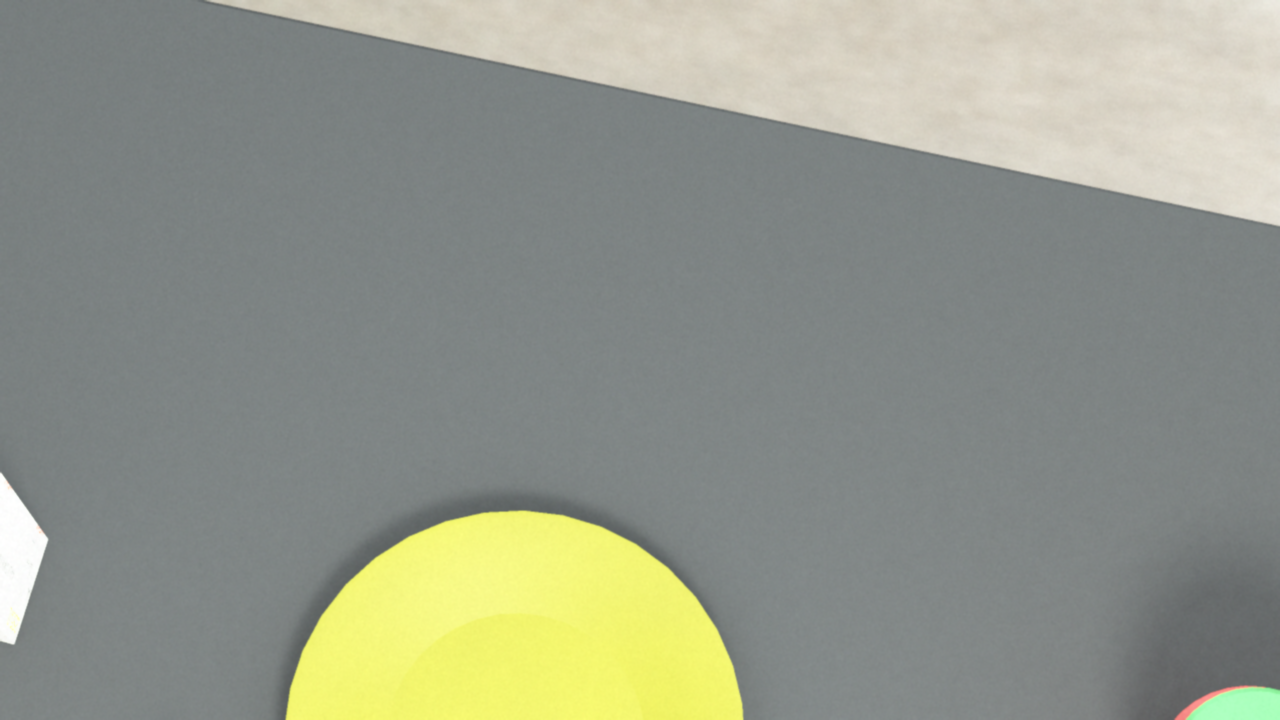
(1) The spot at pixel (324, 463) — depth? Tell me briefly.
Solution: I'd estimate 5.8 feet.
(2) Estimate the distance that separates the spot at pixel (647, 597) and the spot at pixel (386, 650). Tell me briefly.
Solution: It comes to 0.4 feet.
(3) Depth to the spot at pixel (596, 598), please. Tell me briefly.
Solution: Estimated at 5.7 feet.
(4) Estimate the camera's range to the spot at pixel (570, 639). Tell me briefly.
Solution: Around 5.8 feet.
(5) So how far away from us is the spot at pixel (386, 650) in this picture? Tell me briefly.
Solution: Roughly 5.7 feet from the viewpoint.
